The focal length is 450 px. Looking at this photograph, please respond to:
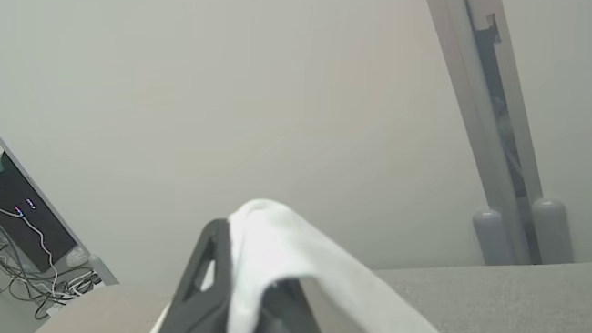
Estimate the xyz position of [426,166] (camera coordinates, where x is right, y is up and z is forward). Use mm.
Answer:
(180, 1, 662)

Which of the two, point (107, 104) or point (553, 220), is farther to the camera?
point (107, 104)

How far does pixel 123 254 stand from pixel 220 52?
63.9 centimetres

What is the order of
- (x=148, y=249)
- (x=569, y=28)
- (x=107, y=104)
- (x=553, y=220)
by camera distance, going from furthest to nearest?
(x=148, y=249)
(x=107, y=104)
(x=553, y=220)
(x=569, y=28)

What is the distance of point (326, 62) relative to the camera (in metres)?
0.623

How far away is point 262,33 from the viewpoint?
0.628 metres

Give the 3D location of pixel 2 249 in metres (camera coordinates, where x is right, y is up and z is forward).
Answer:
(-1.076, -0.310, 1.534)

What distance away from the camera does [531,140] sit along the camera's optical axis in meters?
0.601

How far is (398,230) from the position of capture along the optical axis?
0.744 m

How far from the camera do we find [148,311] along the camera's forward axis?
57.5 cm

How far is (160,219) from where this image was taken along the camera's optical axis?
94.1 cm

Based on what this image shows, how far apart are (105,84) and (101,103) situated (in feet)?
0.156

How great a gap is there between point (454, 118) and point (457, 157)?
0.193 feet

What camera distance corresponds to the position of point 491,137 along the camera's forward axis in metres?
0.614

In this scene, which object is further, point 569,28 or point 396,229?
point 396,229

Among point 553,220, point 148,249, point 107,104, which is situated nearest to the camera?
point 553,220

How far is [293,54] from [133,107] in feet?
1.095

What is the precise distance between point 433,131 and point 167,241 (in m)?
0.617

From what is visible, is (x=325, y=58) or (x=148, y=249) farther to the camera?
(x=148, y=249)

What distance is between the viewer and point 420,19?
0.556 meters

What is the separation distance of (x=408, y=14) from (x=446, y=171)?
0.226 meters

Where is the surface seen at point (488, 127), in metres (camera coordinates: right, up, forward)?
(0.241, 0.050, 0.608)

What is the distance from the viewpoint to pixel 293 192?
773 mm
